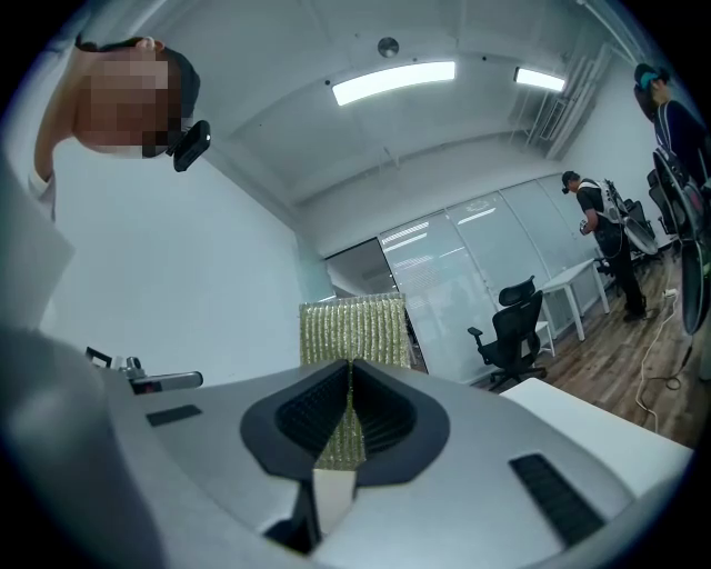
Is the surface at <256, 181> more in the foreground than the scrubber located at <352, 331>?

No

